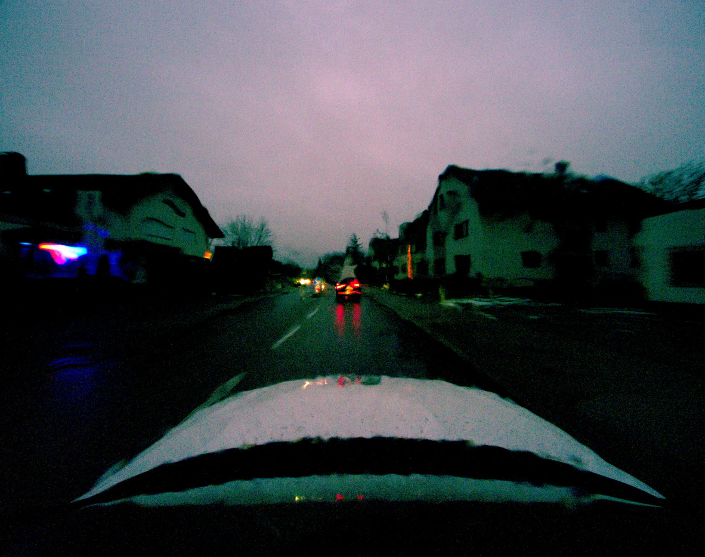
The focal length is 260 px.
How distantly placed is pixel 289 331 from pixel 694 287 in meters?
14.4

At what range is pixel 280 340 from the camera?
21.9 feet

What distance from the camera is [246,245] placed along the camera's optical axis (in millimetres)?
37990

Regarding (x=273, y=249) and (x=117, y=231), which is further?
(x=273, y=249)

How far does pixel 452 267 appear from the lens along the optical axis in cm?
2386

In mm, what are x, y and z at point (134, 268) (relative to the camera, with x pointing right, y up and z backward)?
(-16743, 642, -19807)

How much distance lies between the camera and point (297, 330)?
25.2ft

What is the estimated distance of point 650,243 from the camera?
10809 millimetres

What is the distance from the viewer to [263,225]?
39246 mm

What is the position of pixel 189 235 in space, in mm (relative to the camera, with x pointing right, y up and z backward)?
(-17330, 4166, -27205)

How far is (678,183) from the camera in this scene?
32.4ft

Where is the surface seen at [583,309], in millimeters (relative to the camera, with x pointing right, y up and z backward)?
(8677, -1250, -10131)

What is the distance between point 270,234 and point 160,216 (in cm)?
1718

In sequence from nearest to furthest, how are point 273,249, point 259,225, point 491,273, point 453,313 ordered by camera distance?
point 453,313 < point 491,273 < point 259,225 < point 273,249

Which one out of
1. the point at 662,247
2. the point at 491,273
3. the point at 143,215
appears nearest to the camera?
the point at 662,247

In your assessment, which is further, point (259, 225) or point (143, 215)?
point (259, 225)

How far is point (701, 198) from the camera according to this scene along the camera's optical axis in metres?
9.33

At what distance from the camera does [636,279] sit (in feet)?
36.4

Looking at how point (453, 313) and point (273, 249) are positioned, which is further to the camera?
point (273, 249)

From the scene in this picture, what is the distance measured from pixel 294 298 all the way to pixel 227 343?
16950 mm

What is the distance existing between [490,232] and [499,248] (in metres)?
1.33

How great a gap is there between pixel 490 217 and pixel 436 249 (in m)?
8.03

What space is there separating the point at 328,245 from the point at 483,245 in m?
12.6
